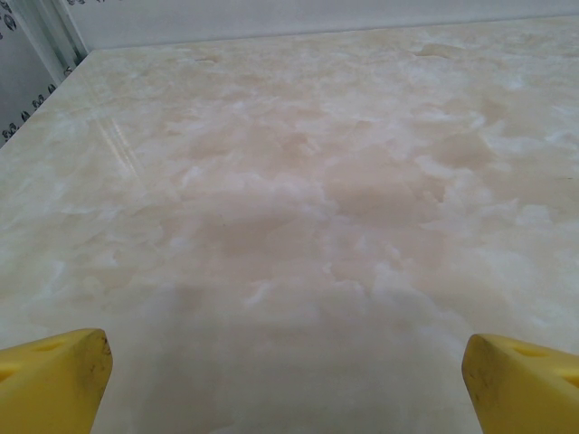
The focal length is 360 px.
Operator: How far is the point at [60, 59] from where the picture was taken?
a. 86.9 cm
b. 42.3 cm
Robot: b. 42.3 cm
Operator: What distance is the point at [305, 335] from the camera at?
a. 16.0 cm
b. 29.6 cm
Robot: a. 16.0 cm
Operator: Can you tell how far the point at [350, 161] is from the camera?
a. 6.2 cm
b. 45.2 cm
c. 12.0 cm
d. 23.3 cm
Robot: d. 23.3 cm
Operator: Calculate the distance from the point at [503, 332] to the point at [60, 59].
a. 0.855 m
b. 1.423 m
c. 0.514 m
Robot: c. 0.514 m
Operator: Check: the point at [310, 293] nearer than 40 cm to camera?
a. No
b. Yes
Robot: b. Yes
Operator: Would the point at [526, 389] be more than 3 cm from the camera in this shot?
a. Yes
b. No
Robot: a. Yes
